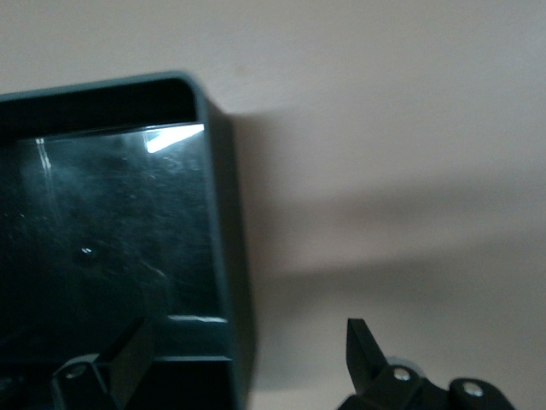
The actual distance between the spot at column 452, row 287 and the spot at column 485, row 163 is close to 10.5 centimeters.
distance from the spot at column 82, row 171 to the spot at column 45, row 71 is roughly 9.3 centimeters
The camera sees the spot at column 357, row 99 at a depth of 26.4 centimeters.
